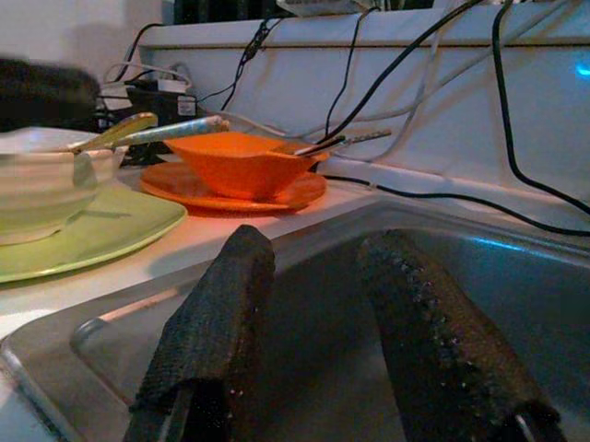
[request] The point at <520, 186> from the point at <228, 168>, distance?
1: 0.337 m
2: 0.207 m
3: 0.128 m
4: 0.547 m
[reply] 1
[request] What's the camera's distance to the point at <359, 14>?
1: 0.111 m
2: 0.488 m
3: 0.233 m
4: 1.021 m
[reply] 2
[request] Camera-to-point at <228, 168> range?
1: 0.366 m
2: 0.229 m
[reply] 1
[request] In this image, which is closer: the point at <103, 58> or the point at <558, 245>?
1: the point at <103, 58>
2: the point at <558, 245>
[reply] 2
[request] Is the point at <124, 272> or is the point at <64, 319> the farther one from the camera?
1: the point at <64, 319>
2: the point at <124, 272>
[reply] 2
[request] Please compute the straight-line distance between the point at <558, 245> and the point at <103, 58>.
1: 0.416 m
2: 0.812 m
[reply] 2
